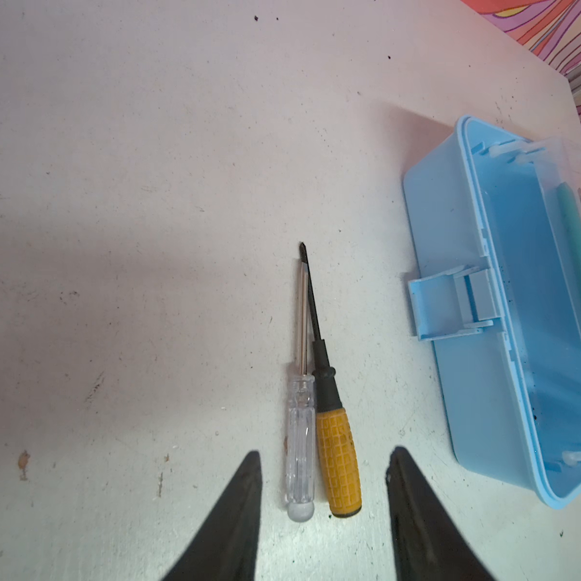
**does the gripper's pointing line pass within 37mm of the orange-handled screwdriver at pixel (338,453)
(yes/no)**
No

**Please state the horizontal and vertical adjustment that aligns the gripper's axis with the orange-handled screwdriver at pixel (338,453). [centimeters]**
It's 1.0cm to the right and 8.2cm down.

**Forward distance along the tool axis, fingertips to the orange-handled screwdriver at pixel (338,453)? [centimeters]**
7.0cm more.

